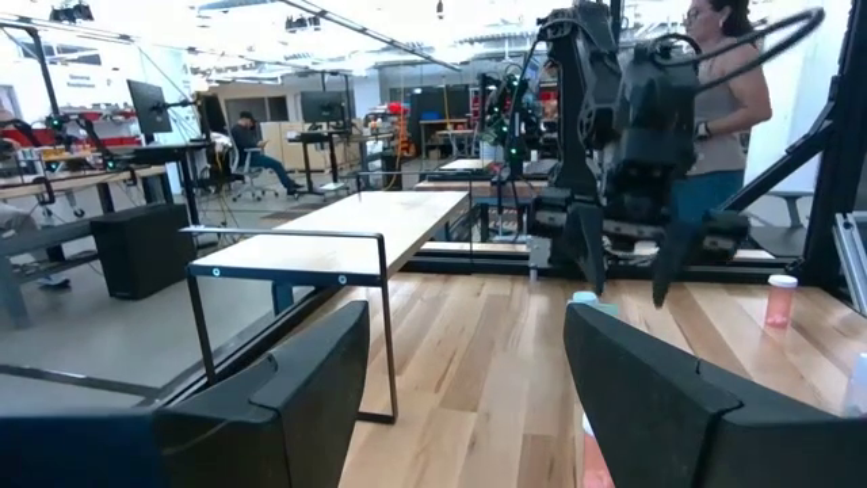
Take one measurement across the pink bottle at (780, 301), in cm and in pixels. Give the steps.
Physical size: about 6.5 cm
Endpoints: (778, 326), (783, 275)
Size in pixels = sqrt((783 - 778)^2 + (326 - 275)^2) = 51 px
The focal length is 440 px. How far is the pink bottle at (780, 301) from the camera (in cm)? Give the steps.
Depth = focal length * physical size / size in pixels = 440 * 6.5 / 51 = 56.1 cm
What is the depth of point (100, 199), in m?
3.414
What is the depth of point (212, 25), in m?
3.937
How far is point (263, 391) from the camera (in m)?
0.062
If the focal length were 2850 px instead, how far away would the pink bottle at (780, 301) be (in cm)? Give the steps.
Depth = focal length * physical size / size in pixels = 2850 * 6.5 / 51 = 363.2 cm
